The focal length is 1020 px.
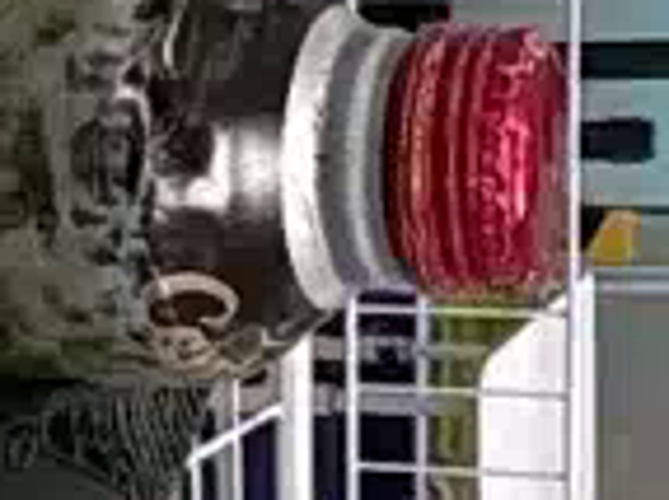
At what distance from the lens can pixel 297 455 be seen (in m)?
0.369

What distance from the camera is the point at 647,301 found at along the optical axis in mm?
1979

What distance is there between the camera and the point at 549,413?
124.7 cm

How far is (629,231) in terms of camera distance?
1962 mm

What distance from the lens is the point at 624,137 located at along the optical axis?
1.482 metres
